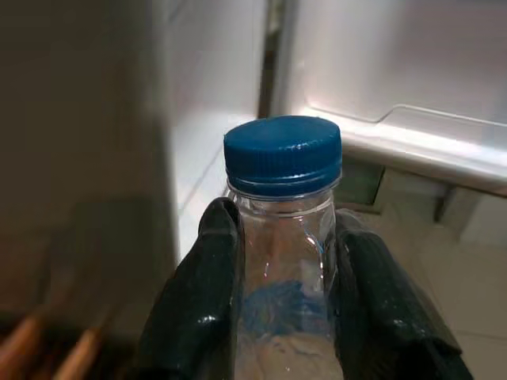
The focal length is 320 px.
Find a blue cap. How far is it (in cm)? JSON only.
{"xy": [283, 154], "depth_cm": 7.2}
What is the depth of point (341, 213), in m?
0.089
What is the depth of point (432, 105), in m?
0.412
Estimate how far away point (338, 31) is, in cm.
40.4
